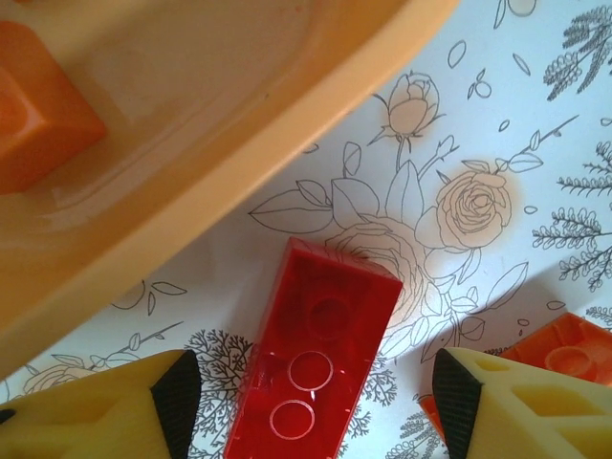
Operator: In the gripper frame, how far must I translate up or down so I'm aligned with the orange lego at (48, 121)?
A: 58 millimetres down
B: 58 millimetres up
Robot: B
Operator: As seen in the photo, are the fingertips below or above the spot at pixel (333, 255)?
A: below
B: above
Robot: A
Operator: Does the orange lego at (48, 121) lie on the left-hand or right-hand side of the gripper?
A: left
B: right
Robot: A
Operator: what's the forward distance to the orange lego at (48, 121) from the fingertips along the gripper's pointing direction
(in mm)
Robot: 11 millimetres
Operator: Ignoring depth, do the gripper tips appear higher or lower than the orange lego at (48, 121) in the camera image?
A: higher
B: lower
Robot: B
